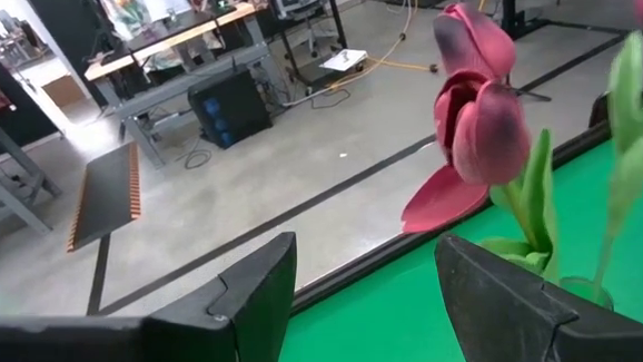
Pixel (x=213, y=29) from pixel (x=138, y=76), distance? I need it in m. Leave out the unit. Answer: 0.61
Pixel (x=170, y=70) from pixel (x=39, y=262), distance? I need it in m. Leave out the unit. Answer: 1.53
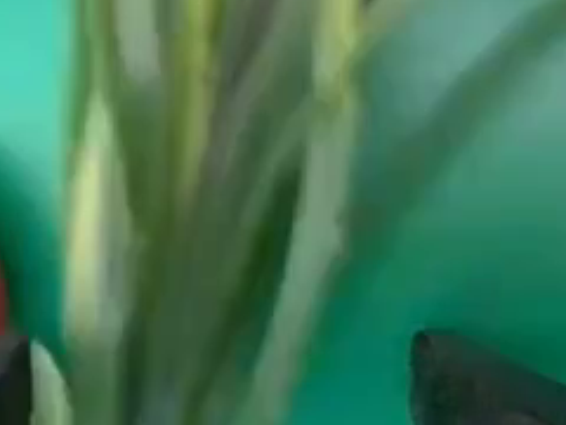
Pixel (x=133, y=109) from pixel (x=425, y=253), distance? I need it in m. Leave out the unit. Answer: 0.05
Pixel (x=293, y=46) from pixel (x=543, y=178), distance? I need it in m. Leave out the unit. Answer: 0.04
